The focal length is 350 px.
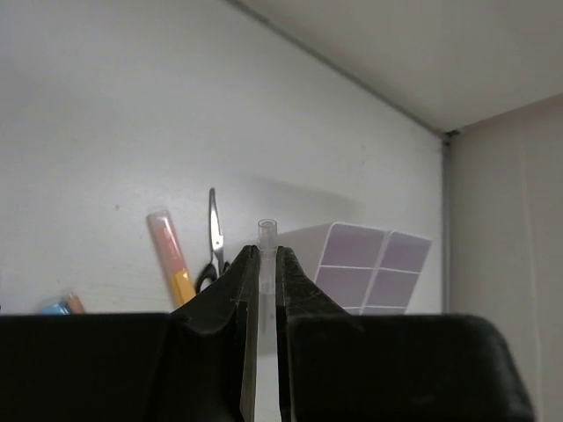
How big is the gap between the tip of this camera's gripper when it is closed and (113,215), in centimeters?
28.7

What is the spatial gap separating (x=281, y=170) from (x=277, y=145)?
3.8 cm

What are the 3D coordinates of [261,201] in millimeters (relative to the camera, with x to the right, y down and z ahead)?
(-32, -20, 489)

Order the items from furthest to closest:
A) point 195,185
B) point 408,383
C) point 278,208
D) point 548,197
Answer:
point 548,197 → point 278,208 → point 195,185 → point 408,383

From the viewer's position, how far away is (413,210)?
27.70 inches

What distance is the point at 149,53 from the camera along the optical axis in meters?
0.422

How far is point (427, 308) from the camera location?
689 mm

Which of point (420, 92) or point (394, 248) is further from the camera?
point (420, 92)

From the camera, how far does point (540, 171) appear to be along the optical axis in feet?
2.246

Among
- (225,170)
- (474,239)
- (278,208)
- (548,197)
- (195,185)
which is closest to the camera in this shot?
(195,185)

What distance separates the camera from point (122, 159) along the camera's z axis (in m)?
0.386

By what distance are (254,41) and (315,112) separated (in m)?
0.144

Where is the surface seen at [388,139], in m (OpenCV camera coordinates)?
(0.209, -0.153, 0.688)

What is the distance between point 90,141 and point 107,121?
0.030 metres

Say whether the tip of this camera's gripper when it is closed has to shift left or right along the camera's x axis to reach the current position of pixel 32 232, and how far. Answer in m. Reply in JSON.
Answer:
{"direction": "left", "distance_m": 0.237}

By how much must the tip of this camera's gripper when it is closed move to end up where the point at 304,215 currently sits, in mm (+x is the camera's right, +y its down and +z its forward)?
(38, -16, 383)

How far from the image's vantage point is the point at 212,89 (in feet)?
1.531

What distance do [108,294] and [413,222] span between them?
0.564 metres

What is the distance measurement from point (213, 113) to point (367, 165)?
30.7 cm

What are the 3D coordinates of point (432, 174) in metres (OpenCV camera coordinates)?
(0.331, -0.092, 0.766)

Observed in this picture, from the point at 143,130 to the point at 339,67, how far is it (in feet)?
1.290

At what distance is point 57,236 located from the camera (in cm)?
34.0

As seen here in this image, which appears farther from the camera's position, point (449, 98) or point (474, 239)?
point (474, 239)

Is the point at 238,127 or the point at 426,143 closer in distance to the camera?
the point at 238,127

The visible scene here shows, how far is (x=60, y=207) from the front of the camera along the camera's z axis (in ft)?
1.132

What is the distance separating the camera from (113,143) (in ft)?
1.254

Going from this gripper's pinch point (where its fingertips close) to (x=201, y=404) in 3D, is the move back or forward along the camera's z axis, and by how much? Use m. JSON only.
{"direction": "back", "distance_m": 0.095}
